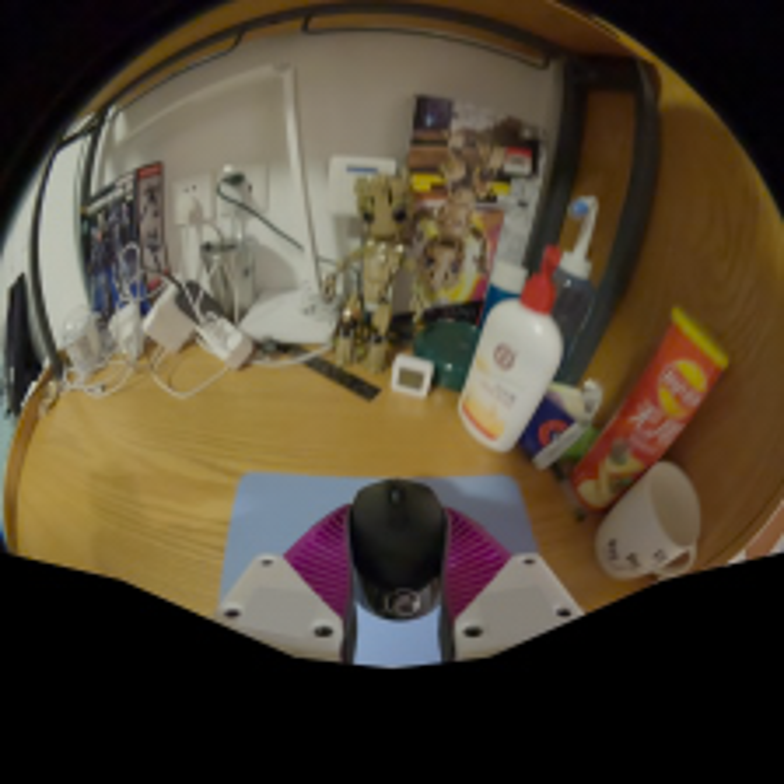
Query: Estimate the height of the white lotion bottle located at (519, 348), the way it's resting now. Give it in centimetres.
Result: around 17.0 cm
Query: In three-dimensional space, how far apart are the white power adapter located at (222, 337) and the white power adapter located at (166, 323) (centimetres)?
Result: around 10.4 cm
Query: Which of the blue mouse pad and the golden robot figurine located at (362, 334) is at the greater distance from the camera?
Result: the golden robot figurine
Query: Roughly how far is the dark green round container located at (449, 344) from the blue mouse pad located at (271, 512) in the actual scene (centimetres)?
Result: around 28.7 cm
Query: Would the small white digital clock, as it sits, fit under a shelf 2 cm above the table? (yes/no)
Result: no
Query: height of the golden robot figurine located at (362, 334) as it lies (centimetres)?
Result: around 21.6 cm
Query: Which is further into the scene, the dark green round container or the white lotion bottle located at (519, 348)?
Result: the dark green round container
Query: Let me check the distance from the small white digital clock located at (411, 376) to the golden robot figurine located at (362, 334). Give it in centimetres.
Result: around 8.2 cm
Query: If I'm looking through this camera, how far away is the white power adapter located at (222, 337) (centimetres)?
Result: around 34.7 cm
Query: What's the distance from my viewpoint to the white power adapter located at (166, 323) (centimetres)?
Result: around 33.5 cm
